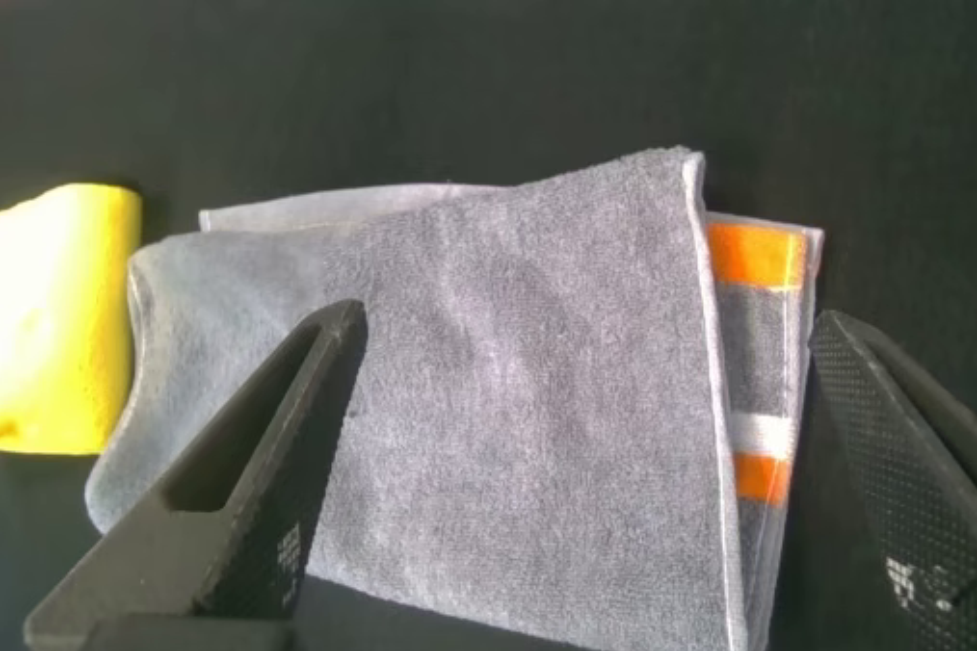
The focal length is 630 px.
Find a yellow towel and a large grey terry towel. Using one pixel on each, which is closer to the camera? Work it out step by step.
Yellow towel: pixel (24, 395), depth ≈ 32.9 cm
Large grey terry towel: pixel (528, 513), depth ≈ 25.2 cm
Depths: 25.2 < 32.9
Closer: large grey terry towel
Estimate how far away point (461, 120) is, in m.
0.300
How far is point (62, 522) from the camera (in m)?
0.373
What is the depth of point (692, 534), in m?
0.227
